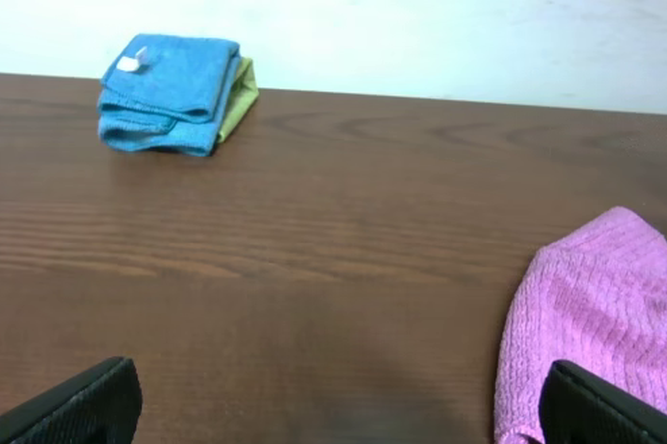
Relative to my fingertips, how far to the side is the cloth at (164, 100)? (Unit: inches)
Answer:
6.8 to the left
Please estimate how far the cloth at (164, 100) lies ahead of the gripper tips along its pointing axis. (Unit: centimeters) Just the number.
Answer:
37.4
